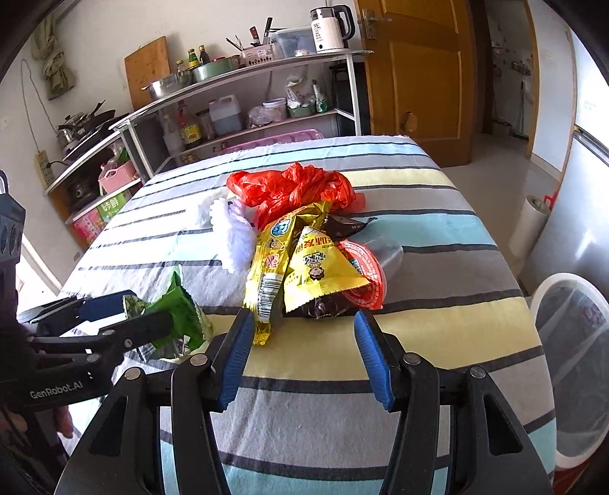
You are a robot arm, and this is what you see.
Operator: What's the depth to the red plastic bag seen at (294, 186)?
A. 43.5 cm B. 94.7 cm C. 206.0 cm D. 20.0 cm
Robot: D
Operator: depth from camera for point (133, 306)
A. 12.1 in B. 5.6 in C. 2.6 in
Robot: B
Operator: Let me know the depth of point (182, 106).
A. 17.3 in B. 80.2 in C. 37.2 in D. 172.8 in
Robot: C
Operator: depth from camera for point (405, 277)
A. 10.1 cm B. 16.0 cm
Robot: B
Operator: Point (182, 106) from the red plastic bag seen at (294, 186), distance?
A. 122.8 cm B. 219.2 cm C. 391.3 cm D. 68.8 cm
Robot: A
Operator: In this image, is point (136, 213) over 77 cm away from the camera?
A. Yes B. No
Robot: B
